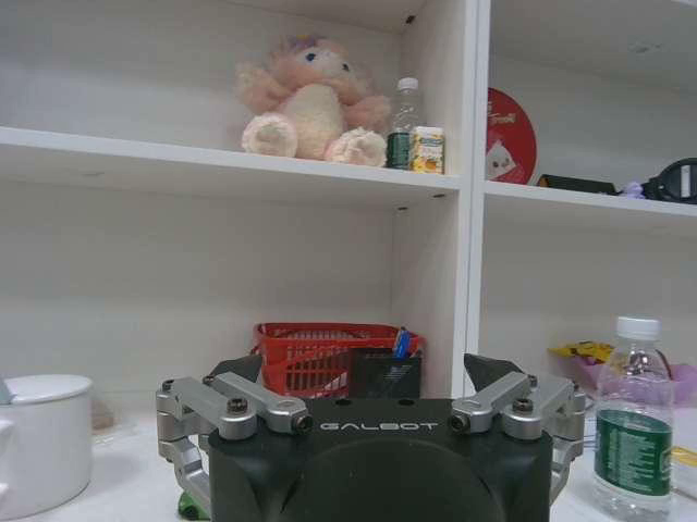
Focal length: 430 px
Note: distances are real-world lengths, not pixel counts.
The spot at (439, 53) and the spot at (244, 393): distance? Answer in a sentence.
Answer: Measured point to point, the spot at (439, 53) and the spot at (244, 393) are 26.0 inches apart.
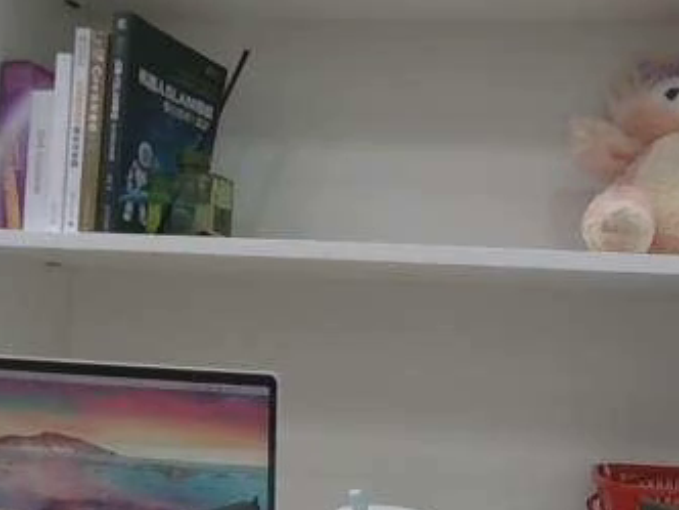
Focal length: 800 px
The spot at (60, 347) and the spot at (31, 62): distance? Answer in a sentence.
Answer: Measured point to point, the spot at (60, 347) and the spot at (31, 62) are 14.6 inches apart.
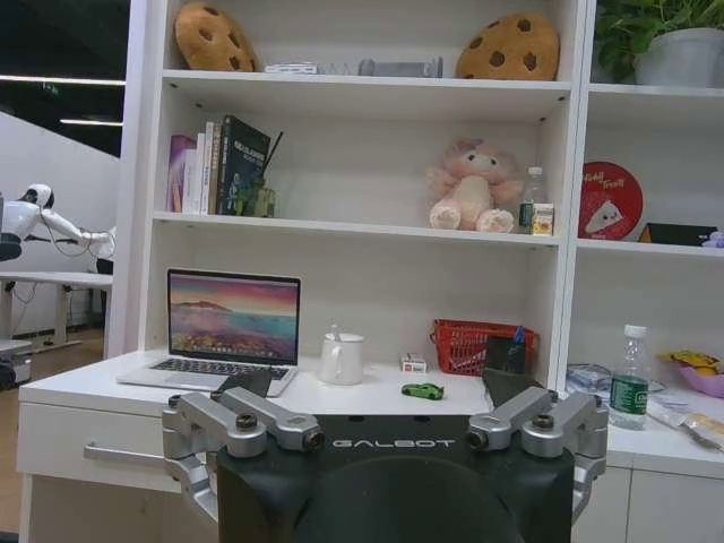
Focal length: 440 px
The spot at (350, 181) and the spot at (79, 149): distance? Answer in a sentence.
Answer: Measured point to point, the spot at (350, 181) and the spot at (79, 149) are 195.2 inches apart.
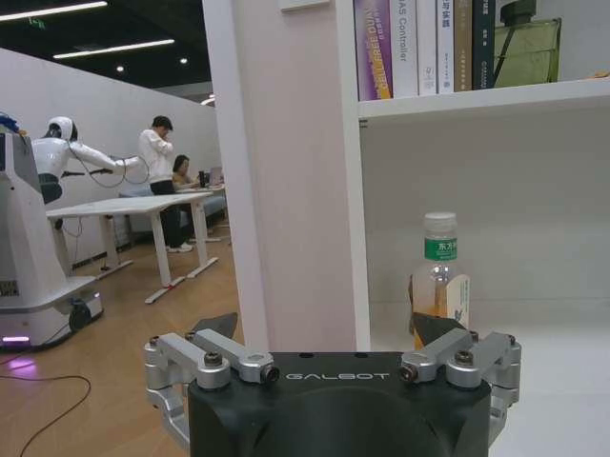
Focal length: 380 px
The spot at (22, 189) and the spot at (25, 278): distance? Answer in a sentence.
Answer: Measured point to point, the spot at (22, 189) and the spot at (25, 278) are 20.5 inches apart.
